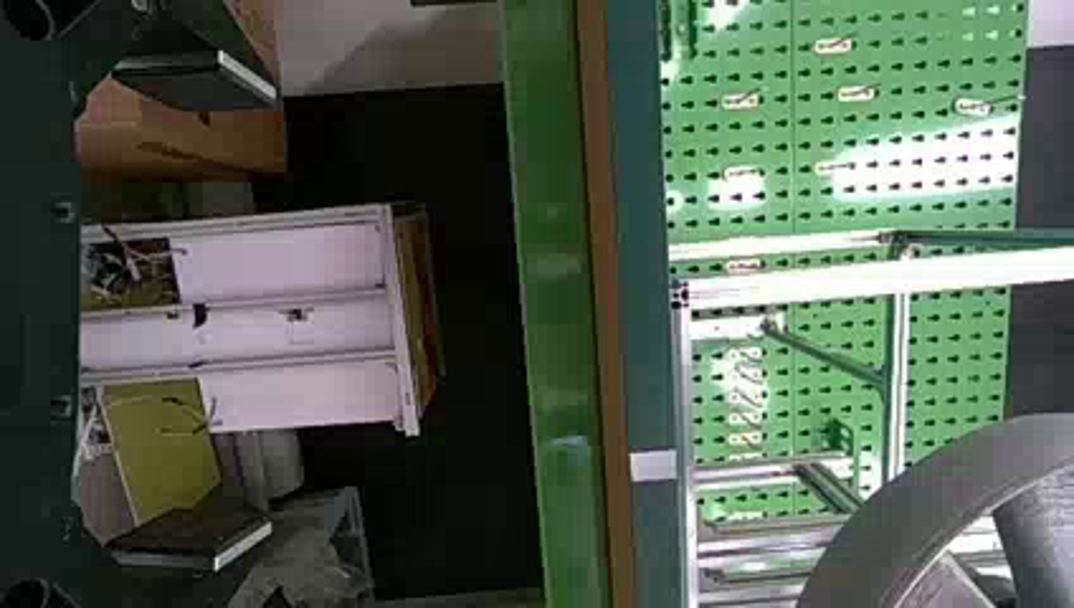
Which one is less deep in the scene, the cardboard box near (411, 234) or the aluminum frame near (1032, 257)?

The aluminum frame.

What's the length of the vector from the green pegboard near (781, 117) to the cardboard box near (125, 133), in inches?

Roughly 45.7 in.

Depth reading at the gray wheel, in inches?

Roughly 10.1 in.

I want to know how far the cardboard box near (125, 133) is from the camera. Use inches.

Roughly 27.1 in.

